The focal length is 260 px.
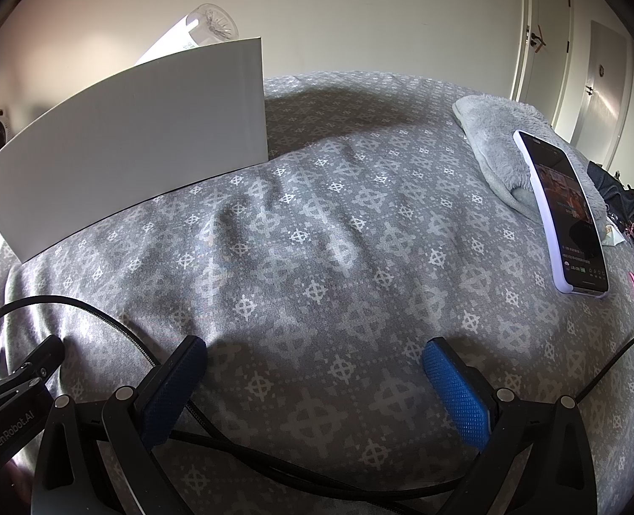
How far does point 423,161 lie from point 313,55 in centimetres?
56.2

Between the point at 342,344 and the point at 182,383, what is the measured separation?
0.248ft

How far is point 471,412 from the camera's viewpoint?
6.5 cm

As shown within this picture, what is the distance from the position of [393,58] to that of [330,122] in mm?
539

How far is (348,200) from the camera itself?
18.1 centimetres

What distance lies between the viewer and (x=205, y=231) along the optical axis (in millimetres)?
163

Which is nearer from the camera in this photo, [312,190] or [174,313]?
[174,313]

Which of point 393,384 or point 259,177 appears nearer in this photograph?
point 393,384

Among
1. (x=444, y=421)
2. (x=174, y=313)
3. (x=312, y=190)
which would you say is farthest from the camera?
(x=312, y=190)

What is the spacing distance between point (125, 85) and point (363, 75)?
1.758ft

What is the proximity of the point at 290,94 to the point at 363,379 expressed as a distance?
1.369 feet

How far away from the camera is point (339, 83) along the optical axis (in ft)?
1.38

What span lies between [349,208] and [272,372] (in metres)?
0.12

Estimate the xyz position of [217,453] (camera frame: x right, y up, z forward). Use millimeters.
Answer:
(-42, -85, 81)

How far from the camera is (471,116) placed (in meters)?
0.27

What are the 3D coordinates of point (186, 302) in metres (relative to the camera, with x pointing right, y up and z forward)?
(-0.074, -0.025, 0.132)

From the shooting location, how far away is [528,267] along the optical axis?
142mm

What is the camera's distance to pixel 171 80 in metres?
0.13

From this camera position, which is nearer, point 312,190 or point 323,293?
point 323,293

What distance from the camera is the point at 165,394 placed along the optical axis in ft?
0.23

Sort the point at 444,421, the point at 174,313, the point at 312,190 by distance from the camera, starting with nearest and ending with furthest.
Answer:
the point at 444,421 < the point at 174,313 < the point at 312,190

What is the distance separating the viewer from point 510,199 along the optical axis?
0.592 feet

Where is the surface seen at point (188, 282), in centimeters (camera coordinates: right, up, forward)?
(-7.6, -1.5, 14.0)
